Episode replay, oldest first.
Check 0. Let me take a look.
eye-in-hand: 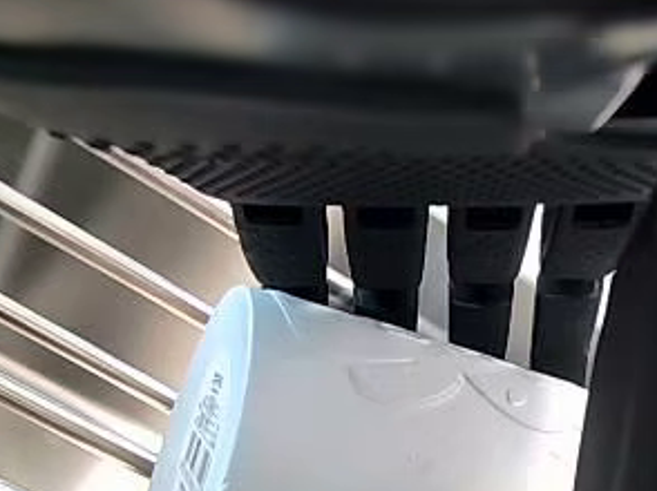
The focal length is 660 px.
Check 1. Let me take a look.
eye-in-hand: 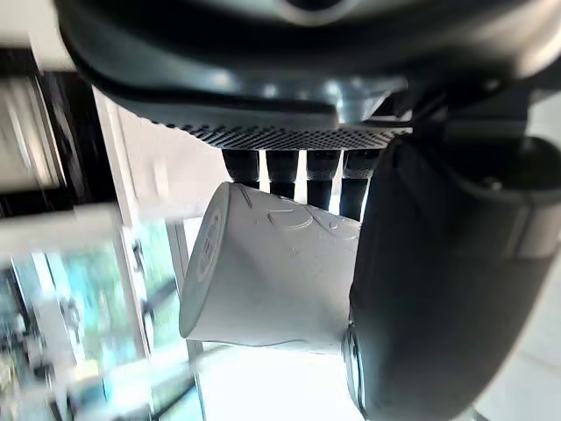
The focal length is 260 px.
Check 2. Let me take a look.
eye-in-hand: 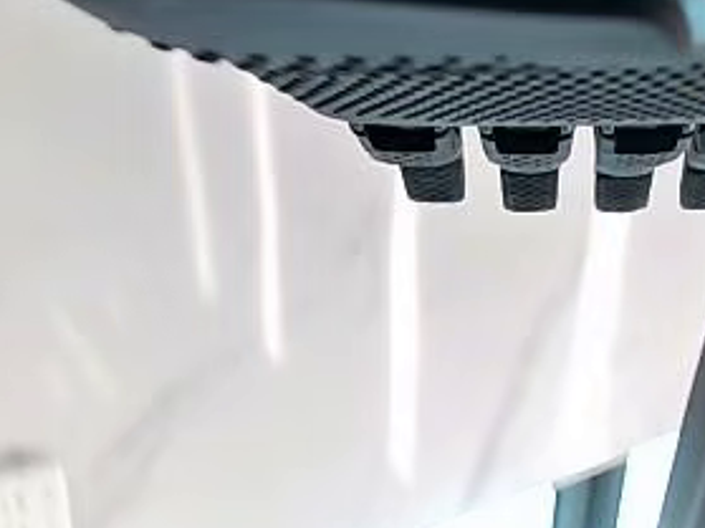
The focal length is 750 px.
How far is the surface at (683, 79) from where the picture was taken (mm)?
Maybe 62 mm.

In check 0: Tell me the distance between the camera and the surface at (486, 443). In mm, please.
It's roughly 87 mm from the lens.

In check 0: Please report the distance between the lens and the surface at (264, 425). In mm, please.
About 83 mm.

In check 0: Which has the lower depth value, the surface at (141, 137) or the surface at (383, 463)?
The surface at (141, 137), I think.

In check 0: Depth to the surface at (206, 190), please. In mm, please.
82 mm or so.

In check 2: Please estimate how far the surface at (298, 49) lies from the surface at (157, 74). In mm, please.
roughly 774 mm

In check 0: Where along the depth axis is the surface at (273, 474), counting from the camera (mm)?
The camera is 80 mm from the surface at (273, 474).

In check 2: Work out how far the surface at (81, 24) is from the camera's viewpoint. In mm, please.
Maybe 776 mm.

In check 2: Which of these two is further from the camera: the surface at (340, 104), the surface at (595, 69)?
The surface at (340, 104) lies farther out.

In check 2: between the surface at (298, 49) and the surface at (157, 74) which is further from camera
The surface at (157, 74) is farther.

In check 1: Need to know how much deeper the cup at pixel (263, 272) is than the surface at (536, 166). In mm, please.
About 42 mm further away.

